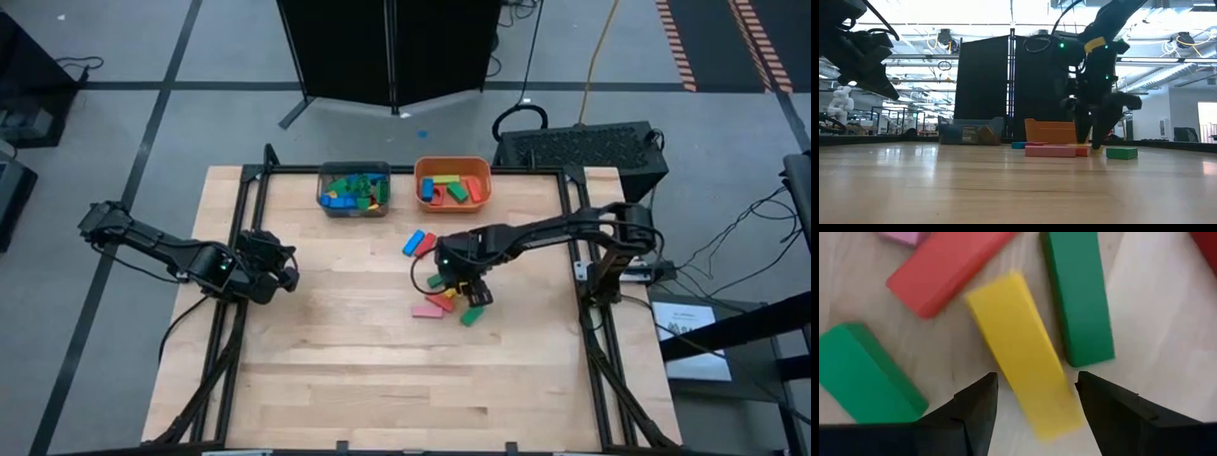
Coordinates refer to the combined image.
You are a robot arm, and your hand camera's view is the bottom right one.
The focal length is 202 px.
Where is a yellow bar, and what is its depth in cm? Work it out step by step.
Location: (1020, 349)
Edge pixels: (1001, 370), (1052, 346)
Size in pixels = sqrt((1052 - 1001)^2 + (370 - 346)^2) = 56 px
Actual size: about 2.7 cm
Depth = focal length * actual size / size in pixels = 202 * 2.7 / 56 = 9.7 cm
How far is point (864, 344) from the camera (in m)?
0.100
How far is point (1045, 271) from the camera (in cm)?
11.2
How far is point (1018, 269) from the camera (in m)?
0.111
